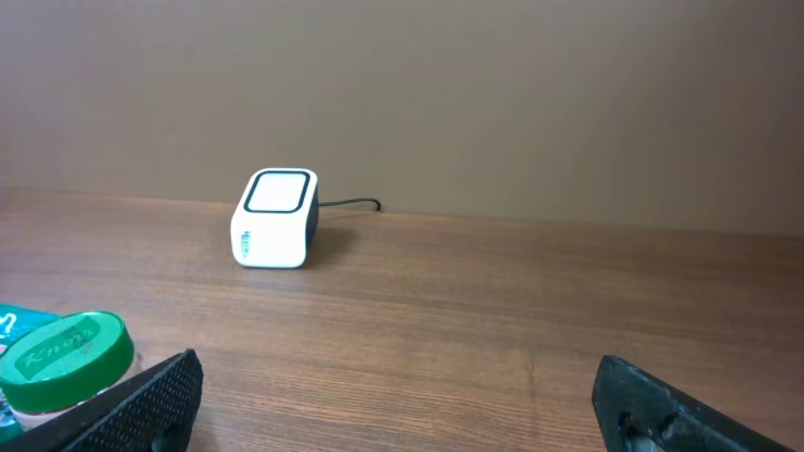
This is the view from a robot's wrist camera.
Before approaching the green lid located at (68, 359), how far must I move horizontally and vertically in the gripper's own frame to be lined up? Left 19.7 centimeters and down 10.2 centimeters
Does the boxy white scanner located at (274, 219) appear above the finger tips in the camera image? Yes
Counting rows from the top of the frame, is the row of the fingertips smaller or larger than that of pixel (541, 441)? Smaller
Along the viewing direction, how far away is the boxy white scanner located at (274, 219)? Approx. 47.9 centimeters
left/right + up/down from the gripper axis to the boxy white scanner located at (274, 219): Left 14.8 centimeters and down 12.2 centimeters
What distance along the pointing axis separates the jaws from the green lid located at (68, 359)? Approx. 11.2 centimeters
